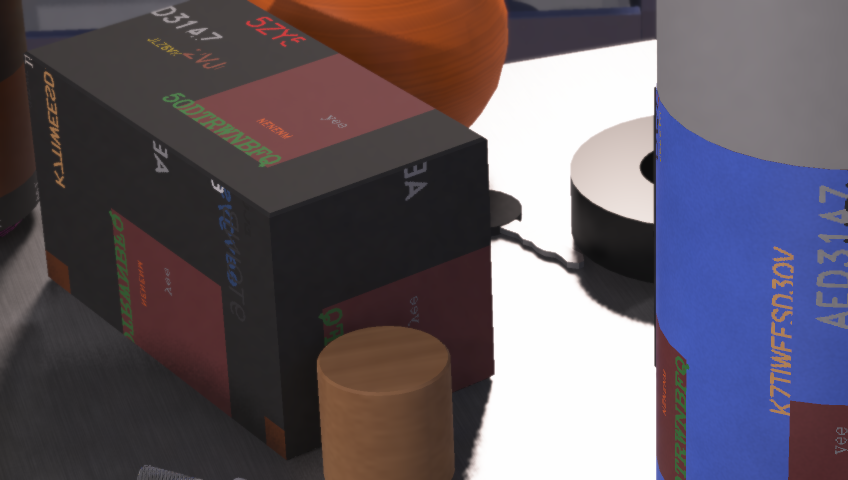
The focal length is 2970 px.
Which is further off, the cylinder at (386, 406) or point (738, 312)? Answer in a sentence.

Between point (738, 312) and the cylinder at (386, 406), the one that lies farther from the camera is the cylinder at (386, 406).

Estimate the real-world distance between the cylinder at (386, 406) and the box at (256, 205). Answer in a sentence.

The vector from the cylinder at (386, 406) to the box at (256, 205) has a length of 5.8 centimeters.

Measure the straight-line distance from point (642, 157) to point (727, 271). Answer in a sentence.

A straight line from point (642, 157) to point (727, 271) would be 27.5 centimeters long.

